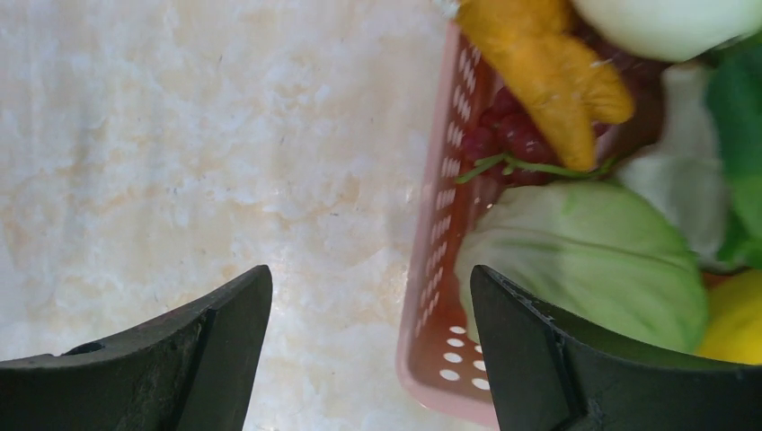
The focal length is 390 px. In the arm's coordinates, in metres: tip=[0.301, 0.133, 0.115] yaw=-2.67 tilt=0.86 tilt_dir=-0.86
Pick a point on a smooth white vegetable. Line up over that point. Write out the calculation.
Smooth white vegetable: pixel (575, 238)
Spot straight below the gripper: (416, 243)
Gap right in the image ≈ 0.075 m
Gap up in the image ≈ 0.013 m
Image right, in the arm's axes = (cos(yaw), sin(yaw)) = (cos(-2.67), sin(-2.67)) = (-0.891, -0.454)
Image up, in the arm's axes = (-sin(yaw), cos(yaw)) = (0.454, -0.891)
Move = gap right × image right + gap up × image up = 0.075 × (-0.891, -0.454) + 0.013 × (0.454, -0.891) = (-0.061, -0.046) m
Goal = tip + move = (0.301, 0.133) + (-0.061, -0.046) = (0.240, 0.087) m
Length of the move = √((-0.061)² + (-0.046)²) = 0.076 m
Already lined up (within 0.02 m)? 0.076 ≥ 0.02, so no
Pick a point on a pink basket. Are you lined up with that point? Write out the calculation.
Pink basket: pixel (440, 364)
Spot straight below the gripper: (416, 243)
Gap right in the image ≈ 0.024 m
Gap up in the image ≈ -0.048 m
Image right, in the arm's axes = (cos(yaw), sin(yaw)) = (cos(-2.67), sin(-2.67)) = (-0.891, -0.454)
Image up, in the arm's axes = (-sin(yaw), cos(yaw)) = (0.454, -0.891)
Move = gap right × image right + gap up × image up = 0.024 × (-0.891, -0.454) + (-0.048) × (0.454, -0.891) = (-0.043, 0.032) m
Goal = tip + move = (0.301, 0.133) + (-0.043, 0.032) = (0.258, 0.165) m
Length of the move = √((-0.043)² + 0.032²) = 0.054 m
Lined up (within 0.02 m)? 0.054 ≥ 0.02, so no
